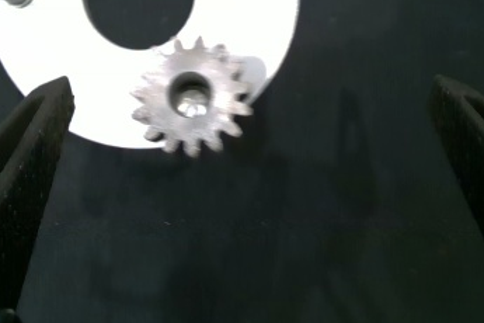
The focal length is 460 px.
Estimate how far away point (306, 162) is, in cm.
20.8
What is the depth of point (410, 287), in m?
0.210
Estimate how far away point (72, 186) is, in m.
0.213
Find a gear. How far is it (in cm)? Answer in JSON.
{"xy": [191, 94], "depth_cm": 18.0}
